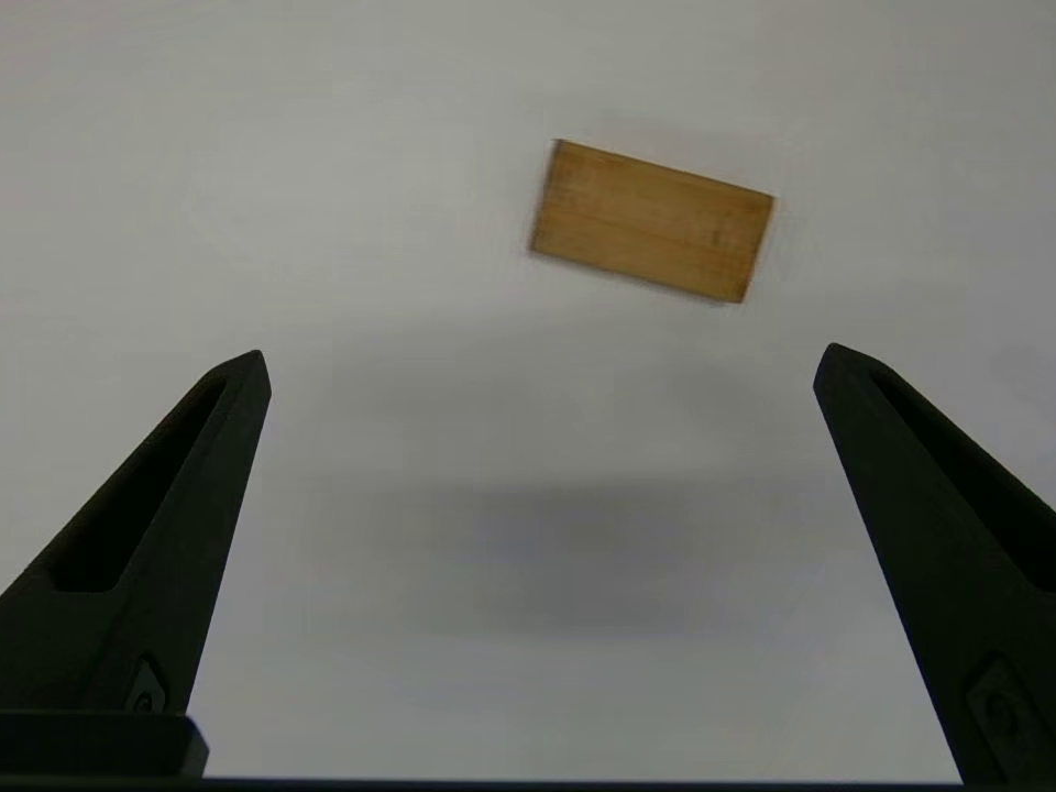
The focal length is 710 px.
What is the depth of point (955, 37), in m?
0.209
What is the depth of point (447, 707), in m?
0.243
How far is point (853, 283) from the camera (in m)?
0.220
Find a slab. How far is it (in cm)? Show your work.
Pixel: (652, 220)
Endpoints: (541, 194), (759, 252)
Span in pixels = √((759 - 541)² + (252 - 194)²) = 226 px
Real span ≈ 6.5 cm
Depth = focal length × real span / span in pixels = 710 × 6.5 / 226 = 20.4 cm
